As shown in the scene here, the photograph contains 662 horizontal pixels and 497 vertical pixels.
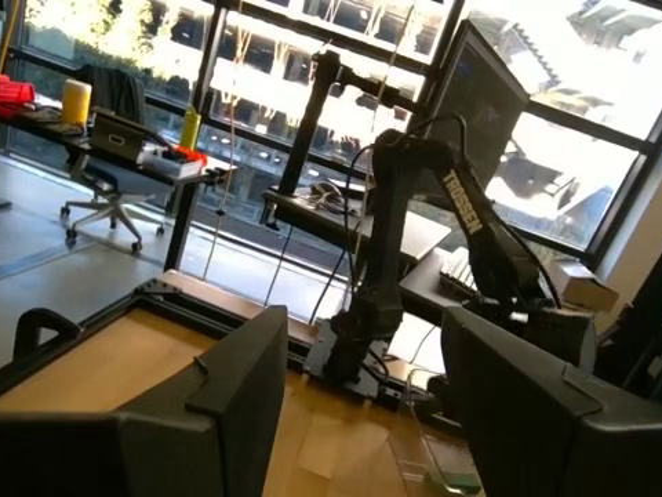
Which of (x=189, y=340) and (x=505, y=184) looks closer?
(x=189, y=340)

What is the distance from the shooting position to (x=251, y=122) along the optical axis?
11.174 feet

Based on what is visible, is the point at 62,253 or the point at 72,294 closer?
the point at 72,294

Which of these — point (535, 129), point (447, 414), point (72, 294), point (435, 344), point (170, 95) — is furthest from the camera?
point (170, 95)

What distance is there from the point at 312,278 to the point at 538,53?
7.179ft

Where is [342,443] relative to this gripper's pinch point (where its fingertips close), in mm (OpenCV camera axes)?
(8, 247, 496)

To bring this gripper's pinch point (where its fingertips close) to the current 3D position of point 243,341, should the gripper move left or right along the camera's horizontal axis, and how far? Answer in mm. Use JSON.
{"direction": "left", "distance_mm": 25}

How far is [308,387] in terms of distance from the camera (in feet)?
2.287

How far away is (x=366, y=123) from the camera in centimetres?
318.2

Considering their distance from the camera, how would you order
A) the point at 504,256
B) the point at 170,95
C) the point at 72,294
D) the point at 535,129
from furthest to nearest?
the point at 170,95 → the point at 535,129 → the point at 72,294 → the point at 504,256

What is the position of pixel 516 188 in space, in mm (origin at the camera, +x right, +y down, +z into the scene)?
(1338, -433, 3241)

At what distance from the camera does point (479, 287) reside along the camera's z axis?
570 mm

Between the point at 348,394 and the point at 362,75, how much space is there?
0.843 meters

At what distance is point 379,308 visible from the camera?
0.675 meters

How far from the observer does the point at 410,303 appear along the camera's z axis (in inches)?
42.28

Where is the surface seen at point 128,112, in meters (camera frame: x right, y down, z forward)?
(-1.371, -0.921, 2.990)

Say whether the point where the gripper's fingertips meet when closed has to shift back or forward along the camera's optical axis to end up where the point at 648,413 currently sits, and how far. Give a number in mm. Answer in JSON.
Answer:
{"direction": "back", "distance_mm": 49}

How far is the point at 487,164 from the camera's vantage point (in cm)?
126.6

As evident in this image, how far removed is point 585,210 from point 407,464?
3.149m

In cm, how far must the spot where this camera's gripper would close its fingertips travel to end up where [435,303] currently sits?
98.4

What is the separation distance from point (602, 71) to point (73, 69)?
3.862m

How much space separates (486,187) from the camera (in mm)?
1328

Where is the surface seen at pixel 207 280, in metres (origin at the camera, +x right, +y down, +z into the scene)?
(-0.758, 0.199, 2.719)

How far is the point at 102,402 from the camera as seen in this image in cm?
52.9

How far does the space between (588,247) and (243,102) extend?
2758 millimetres

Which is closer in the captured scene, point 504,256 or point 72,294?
point 504,256

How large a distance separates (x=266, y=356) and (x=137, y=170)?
6.788 feet
